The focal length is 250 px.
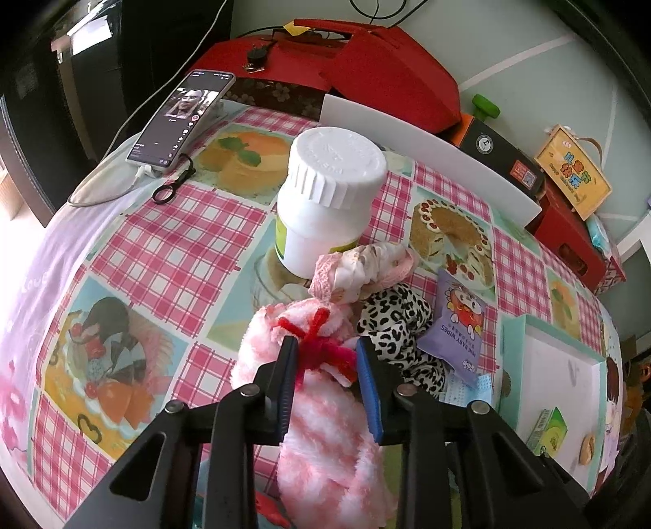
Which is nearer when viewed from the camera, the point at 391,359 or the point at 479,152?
the point at 391,359

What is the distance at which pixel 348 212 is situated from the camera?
122 millimetres

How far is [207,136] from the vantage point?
9.59 inches

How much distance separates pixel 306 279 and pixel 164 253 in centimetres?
11.8

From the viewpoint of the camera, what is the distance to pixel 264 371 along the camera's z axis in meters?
0.094

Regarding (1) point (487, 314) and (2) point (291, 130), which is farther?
(2) point (291, 130)

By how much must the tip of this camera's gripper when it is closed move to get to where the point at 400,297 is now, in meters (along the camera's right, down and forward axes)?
(0.046, -0.024, 0.016)

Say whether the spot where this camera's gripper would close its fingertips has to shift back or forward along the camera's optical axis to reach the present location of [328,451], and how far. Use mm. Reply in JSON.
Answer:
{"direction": "back", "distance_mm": 21}

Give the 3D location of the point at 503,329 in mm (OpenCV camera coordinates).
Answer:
(182, 51, 203)

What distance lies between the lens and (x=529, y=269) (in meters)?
0.256

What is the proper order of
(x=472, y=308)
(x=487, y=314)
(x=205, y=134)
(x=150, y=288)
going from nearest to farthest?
(x=150, y=288) → (x=472, y=308) → (x=487, y=314) → (x=205, y=134)

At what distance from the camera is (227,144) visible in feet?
0.793

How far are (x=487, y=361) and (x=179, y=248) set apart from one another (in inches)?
11.16

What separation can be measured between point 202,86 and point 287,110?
265 millimetres

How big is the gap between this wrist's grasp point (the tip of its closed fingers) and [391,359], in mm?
40

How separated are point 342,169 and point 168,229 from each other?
0.160 metres

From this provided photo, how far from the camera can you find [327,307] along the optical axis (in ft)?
0.415

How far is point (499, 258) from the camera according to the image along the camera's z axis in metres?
0.250

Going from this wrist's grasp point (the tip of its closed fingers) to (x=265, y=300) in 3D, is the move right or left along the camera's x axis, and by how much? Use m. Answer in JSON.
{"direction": "left", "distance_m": 0.042}

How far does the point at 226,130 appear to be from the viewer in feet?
0.835

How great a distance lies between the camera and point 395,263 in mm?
144

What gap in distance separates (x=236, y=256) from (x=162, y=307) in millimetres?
70

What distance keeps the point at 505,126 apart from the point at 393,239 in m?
0.570

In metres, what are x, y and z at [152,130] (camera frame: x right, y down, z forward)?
(-0.204, -0.178, 0.203)

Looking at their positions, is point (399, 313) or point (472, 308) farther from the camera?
point (472, 308)

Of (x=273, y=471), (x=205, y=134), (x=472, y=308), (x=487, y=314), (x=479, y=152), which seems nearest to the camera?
(x=273, y=471)

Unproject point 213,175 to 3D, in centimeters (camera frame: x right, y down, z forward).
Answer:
(-11.2, -10.5, 21.8)
